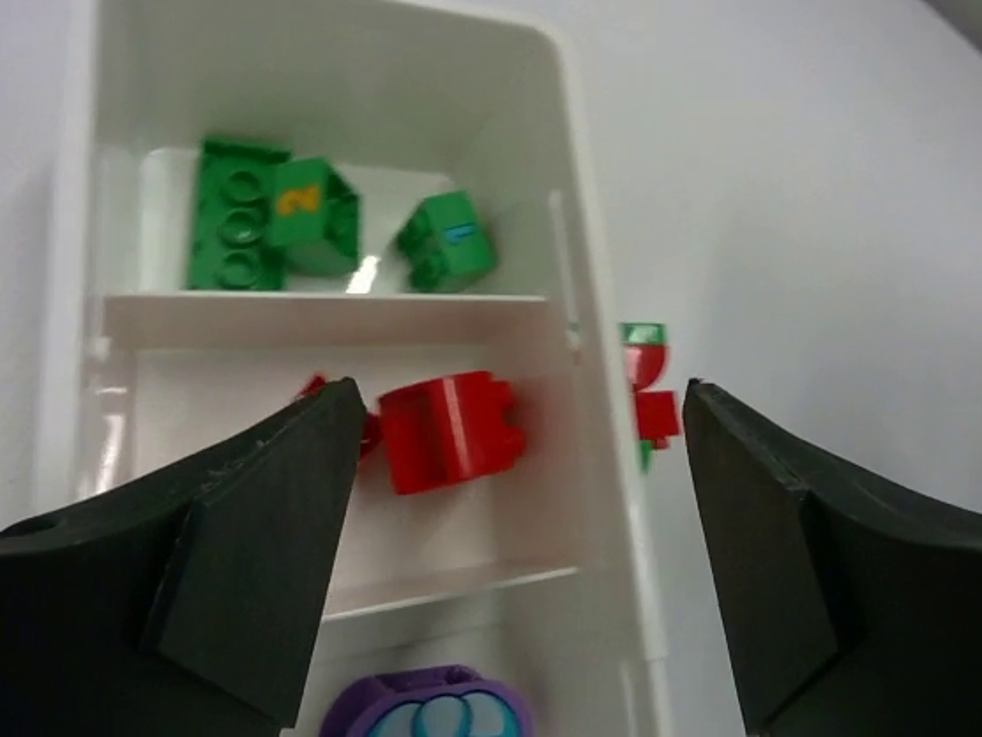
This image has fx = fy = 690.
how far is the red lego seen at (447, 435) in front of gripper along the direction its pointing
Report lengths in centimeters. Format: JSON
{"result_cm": 2.8}
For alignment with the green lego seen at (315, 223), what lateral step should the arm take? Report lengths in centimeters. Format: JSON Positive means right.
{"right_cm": -7.2}
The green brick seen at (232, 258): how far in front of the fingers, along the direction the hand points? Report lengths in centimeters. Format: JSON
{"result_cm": 8.5}
